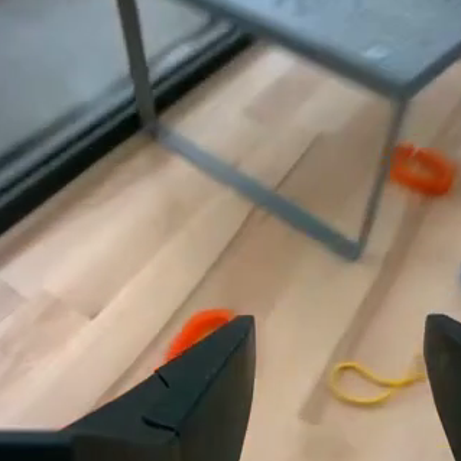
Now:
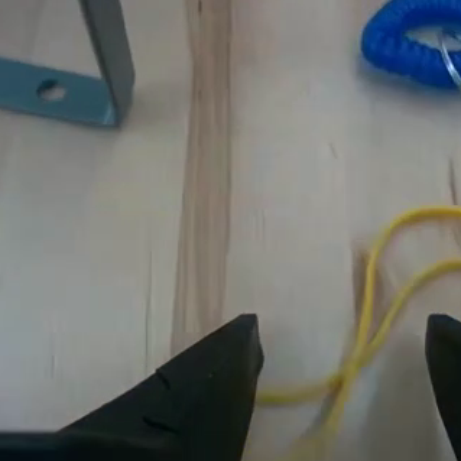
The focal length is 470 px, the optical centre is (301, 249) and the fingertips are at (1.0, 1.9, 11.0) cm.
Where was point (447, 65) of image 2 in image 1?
out of view
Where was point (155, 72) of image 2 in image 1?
[375, 245]
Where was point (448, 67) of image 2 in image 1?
out of view
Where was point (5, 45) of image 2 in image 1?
[327, 217]
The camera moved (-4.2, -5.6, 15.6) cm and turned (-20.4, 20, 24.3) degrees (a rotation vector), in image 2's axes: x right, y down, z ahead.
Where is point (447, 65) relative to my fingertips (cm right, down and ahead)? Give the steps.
Same point in image 1: out of view, so can't triangulate
Depth ~ 12.8 cm
Right of the camera = (x - centre x) * depth / focal length = (447 - 301) * 12.8 / 470 = 4.0 cm
Down from the camera = (y - centre y) * depth / focal length = (65 - 249) * 12.8 / 470 = -5.0 cm
Offset = (right, down, depth) - fingertips = (4.0, -5.0, 12.8) - (1.0, 1.9, 11.0) = (3.0, -6.9, 1.8) cm
If I closed now, would that point be between the fingertips? no
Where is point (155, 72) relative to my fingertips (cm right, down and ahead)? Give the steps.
Same point in image 1: (375, 245)
Lens distortion: small, but the parallax is too slight for a reliable depth
Depth ~ 12.1 cm
Right of the camera = (x - centre x) * depth / focal length = (155 - 301) * 12.1 / 470 = -3.8 cm
Down from the camera = (y - centre y) * depth / focal length = (72 - 249) * 12.1 / 470 = -4.6 cm
Offset = (right, down, depth) - fingertips = (-3.8, -4.6, 12.1) - (1.0, 1.9, 11.0) = (-4.8, -6.5, 1.1) cm
If I closed now, would that point be between the fingertips? no
